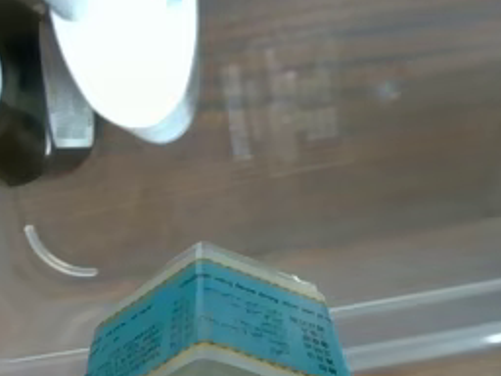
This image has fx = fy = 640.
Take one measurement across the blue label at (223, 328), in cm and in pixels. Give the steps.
Physical size: about 3.8 cm
Edge pixels: (94, 341), (330, 319)
Size in pixels = sqrt((330 - 94)^2 + (341 - 319)^2) = 237 px
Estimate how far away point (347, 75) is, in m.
0.239
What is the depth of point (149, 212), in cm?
24.2
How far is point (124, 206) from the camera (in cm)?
24.2
